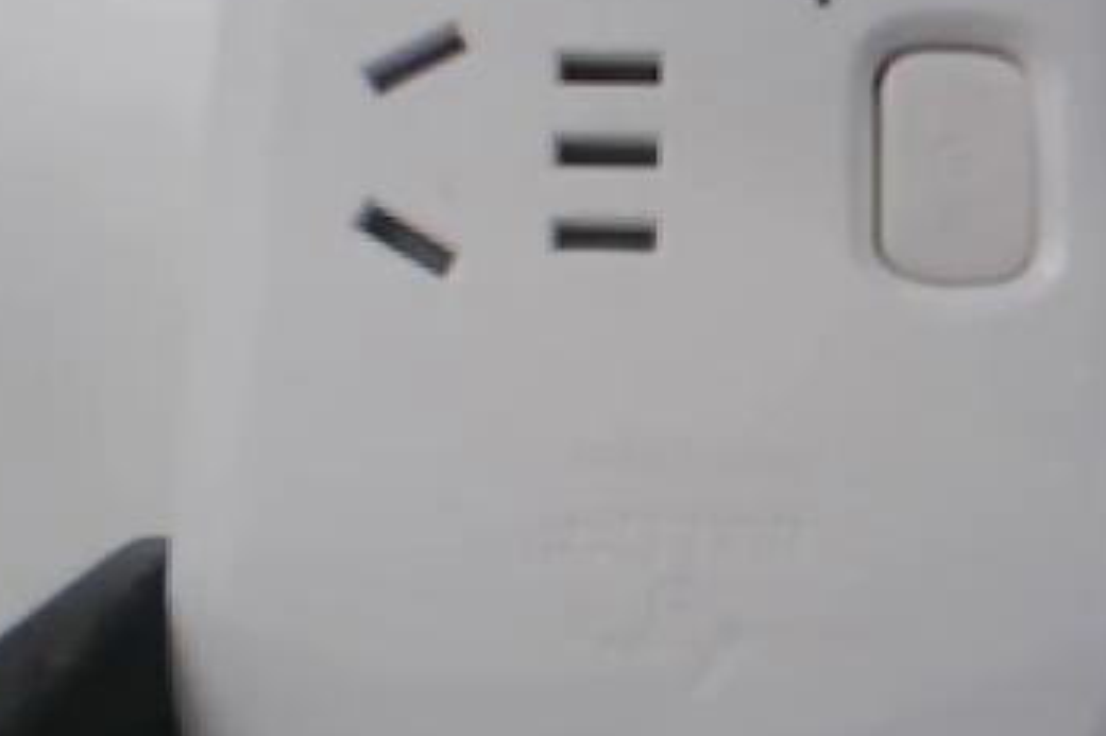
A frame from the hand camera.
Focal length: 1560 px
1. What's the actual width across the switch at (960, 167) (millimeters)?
11
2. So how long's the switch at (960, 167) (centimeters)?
1.7
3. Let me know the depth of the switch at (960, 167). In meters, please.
0.110
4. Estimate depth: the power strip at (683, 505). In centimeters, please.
10.4
